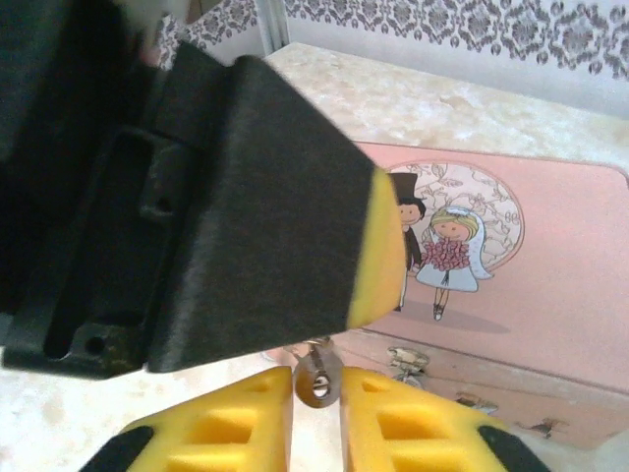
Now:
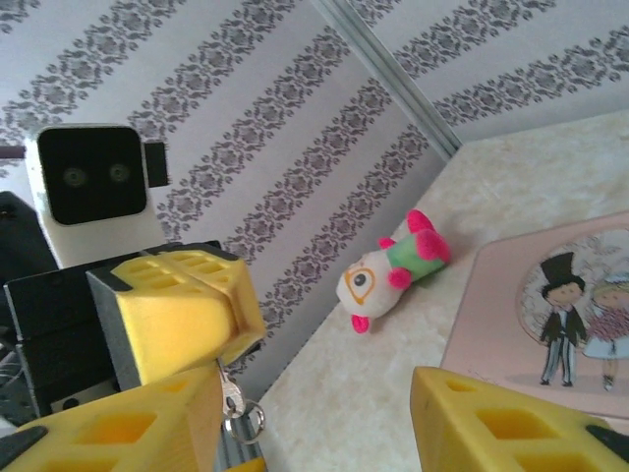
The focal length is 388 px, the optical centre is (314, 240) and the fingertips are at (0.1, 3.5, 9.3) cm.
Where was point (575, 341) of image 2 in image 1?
[409, 264]
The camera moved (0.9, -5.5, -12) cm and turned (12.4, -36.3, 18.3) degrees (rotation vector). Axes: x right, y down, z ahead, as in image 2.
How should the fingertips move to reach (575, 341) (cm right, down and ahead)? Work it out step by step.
Same point in image 1: (409, 264)
Lens distortion: small
Without the rotation = (409, 264) rotated by (-12.4, 36.3, -18.3) degrees = (809, 283)
Shift in x = 809 - 575 = 234 px
Pixels from centre = 809 - 314 = 495 px
Depth = (focal length × move right - pixels from centre × move ahead) / shift = (388 × 0.9 - 495 × (-12)) / 234 = (349.2 - (-5940)) / 234 = 6289.2 / 234 = 26.9 cm
Right of the camera ≈ 18.3 cm
Down from the camera ≈ 7.1 cm
From the fingertips = (right, down, depth) - fingertips = (18.3, 7.1, 26.9) - (0.1, 3.5, 9.3) = (18.2, 3.6, 17.6) cm
Is that point where the fingertips would close? no
